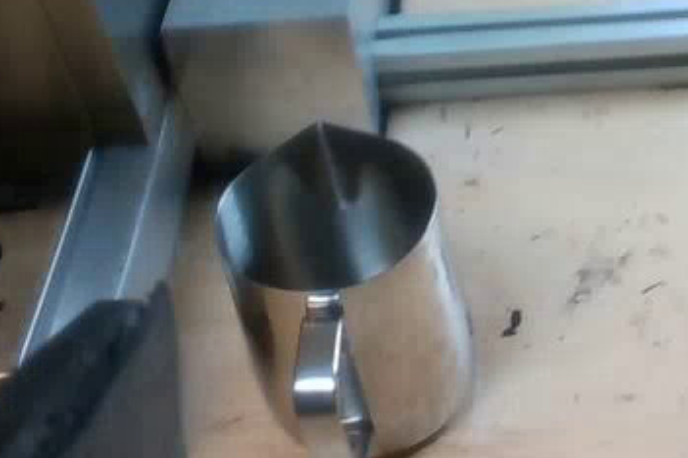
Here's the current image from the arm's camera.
To grasp the shiny steel mug at x=353, y=316, the gripper must open about 7 cm.
Along its longest axis, the shiny steel mug at x=353, y=316 measures 11 cm.
The shiny steel mug at x=353, y=316 sits 36 cm from the camera.
